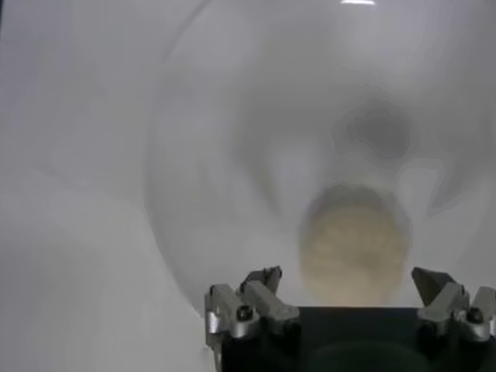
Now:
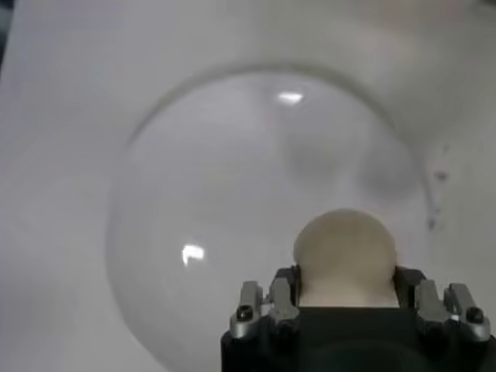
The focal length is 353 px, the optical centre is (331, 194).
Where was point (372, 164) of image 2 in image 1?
[448, 119]
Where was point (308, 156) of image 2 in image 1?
[376, 110]
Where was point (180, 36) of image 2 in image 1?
out of view
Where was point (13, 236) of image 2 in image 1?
[56, 204]
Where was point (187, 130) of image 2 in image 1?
[238, 82]
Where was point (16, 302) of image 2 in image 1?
[62, 276]
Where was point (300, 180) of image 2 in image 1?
[366, 138]
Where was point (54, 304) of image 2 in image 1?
[101, 279]
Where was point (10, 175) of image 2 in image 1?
[50, 137]
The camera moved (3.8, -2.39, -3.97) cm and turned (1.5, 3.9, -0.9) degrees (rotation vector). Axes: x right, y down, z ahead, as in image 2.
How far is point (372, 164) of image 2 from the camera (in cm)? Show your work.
In image 1: (448, 119)
Lens distortion: small
With the camera's turn undone = (448, 119) rotated by (-1.5, -3.9, 0.9) degrees = (422, 132)
Shift in x = 422 - 372 = 50 px
Pixels from centre = 422 - 331 = 91 px
Depth = (focal length · move right - pixels from centre · move ahead) / shift = (353 · 3.8 - 91 · (-3.97)) / 50 = (1341.4 - (-361.27)) / 50 = 1702.67 / 50 = 34.1 cm
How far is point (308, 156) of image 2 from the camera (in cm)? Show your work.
In image 1: (376, 110)
Lens distortion: small
With the camera's turn undone = (376, 110) rotated by (-1.5, -3.9, 0.9) degrees = (353, 121)
Shift in x = 353 - 308 = 45 px
Pixels from centre = 353 - 331 = 22 px
Depth = (focal length · move right - pixels from centre · move ahead) / shift = (353 · 3.8 - 22 · (-3.97)) / 45 = (1341.4 - (-87.34)) / 45 = 1428.74 / 45 = 31.7 cm
